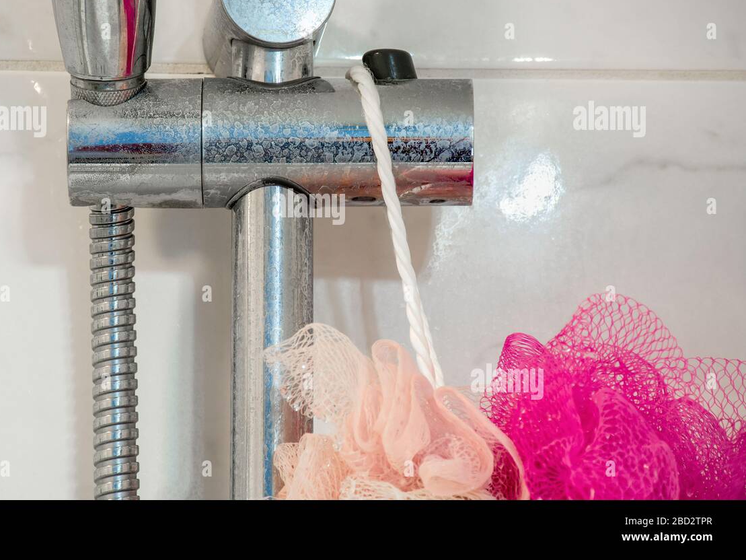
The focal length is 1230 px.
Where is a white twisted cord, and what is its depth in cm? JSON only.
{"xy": [396, 227], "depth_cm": 38.3}
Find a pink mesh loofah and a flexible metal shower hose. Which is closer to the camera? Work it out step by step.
Pink mesh loofah: at (385, 429), depth ≈ 32.5 cm
Flexible metal shower hose: at (114, 354), depth ≈ 41.8 cm
Depths: 32.5 < 41.8
Answer: pink mesh loofah
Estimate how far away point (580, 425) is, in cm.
32.1
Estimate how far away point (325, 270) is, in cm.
46.8
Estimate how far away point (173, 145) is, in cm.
39.9
